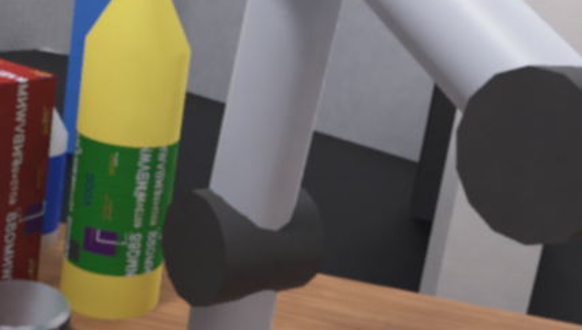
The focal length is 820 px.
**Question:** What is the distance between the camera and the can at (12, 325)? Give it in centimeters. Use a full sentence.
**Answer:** Seen from the camera, the can at (12, 325) lies at a depth of 60.8 cm.

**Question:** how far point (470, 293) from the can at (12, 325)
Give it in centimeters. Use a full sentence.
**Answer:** The direct distance between point (470, 293) and the can at (12, 325) works out to 173.2 cm.

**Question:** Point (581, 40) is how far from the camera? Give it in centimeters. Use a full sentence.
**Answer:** The distance from the camera to point (581, 40) is 198.6 cm.

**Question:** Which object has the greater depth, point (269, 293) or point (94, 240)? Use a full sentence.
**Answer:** Given point (269, 293) and point (94, 240), the farther one from the lens is point (94, 240).

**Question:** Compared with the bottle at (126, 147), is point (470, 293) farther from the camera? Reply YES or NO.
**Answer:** YES

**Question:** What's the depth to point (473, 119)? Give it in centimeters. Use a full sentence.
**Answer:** In camera coordinates, point (473, 119) has a depth of 37.4 cm.

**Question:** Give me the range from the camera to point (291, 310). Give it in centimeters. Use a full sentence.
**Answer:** From the viewpoint of this photo, point (291, 310) is 78.4 cm away.

